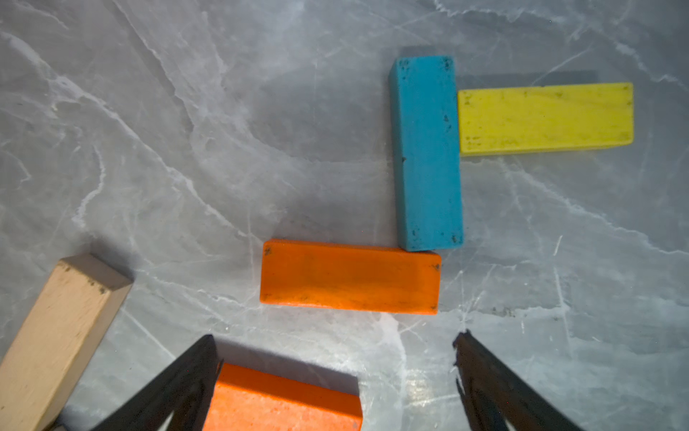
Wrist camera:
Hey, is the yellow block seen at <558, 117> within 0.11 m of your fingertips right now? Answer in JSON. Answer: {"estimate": false}
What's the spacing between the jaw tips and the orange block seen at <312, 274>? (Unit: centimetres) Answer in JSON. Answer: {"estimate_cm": 3.6}
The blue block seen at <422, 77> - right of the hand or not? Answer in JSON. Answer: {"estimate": true}
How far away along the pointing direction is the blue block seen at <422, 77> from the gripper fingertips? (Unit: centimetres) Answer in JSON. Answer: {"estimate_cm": 7.4}
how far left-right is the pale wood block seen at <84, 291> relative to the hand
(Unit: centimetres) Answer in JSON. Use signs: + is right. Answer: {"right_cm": -12.5}
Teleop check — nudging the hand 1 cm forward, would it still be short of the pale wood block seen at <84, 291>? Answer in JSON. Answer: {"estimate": true}
